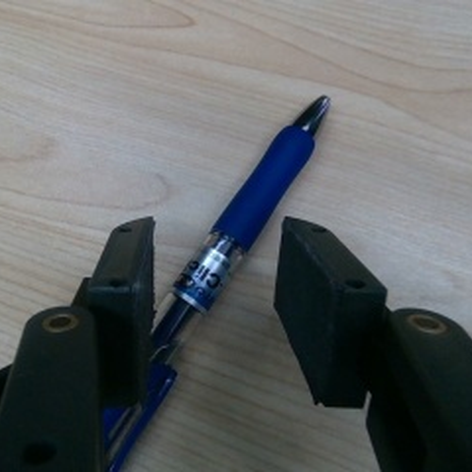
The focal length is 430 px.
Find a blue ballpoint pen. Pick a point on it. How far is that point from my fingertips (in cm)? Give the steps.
Where the fingertips would meet: at (208, 260), depth ≈ 11.2 cm
Blue ballpoint pen: at (201, 280), depth ≈ 11.0 cm
Ahead = object depth − fingertip depth = 11.0 − 11.2 = -0.2 cm
Right of the fingertips ≈ -0.2 cm
Down from the fingertips ≈ 0.5 cm
Straight-line distance = √(ahead² + right² + down²) = √((-0.2)² + (-0.2)² + 0.5²) = 0.6 cm
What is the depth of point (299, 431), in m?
0.11
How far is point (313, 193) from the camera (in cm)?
12.5
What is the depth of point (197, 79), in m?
0.14
